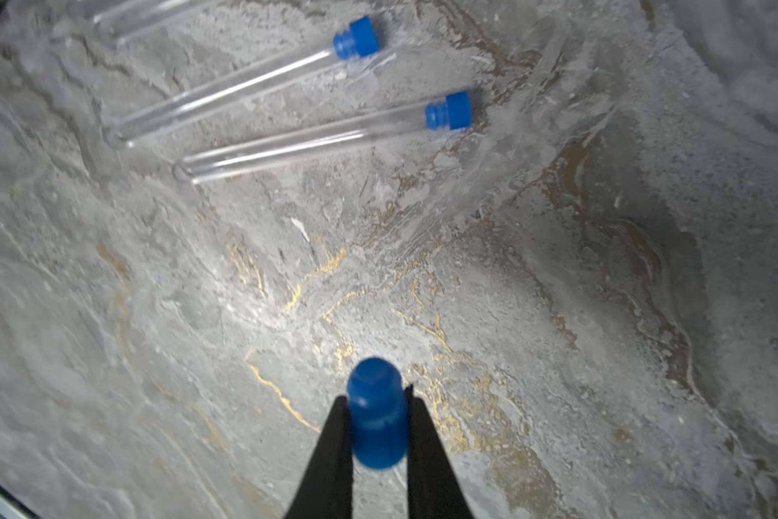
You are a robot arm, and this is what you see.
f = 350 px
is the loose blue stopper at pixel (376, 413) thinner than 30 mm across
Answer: yep
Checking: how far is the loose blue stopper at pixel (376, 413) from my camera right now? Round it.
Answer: approx. 8 cm
